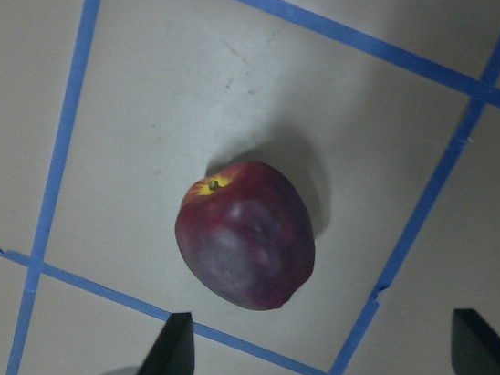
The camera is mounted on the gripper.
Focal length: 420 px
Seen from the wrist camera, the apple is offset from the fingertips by 3.6 centimeters left.
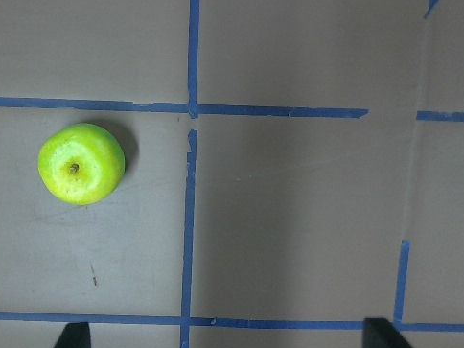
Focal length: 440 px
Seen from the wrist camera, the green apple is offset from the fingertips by 11.5 centimeters left.
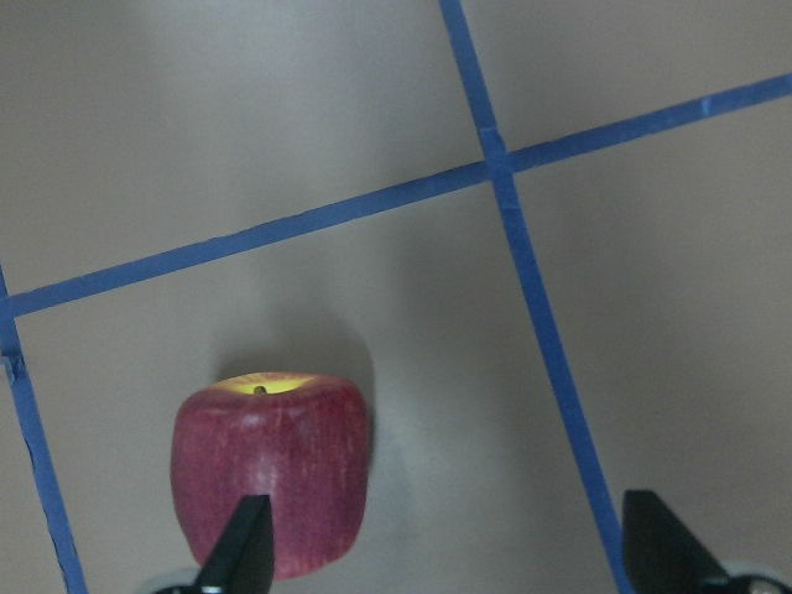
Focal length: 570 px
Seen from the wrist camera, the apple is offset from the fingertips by 5.3 centimeters left.
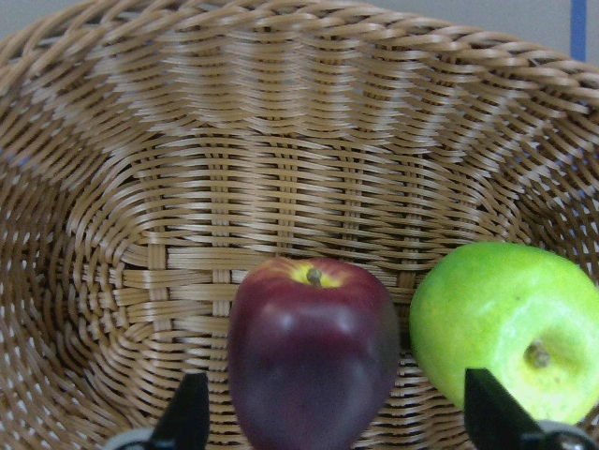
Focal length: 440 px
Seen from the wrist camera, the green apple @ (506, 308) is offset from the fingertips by 7.0 centimeters right.
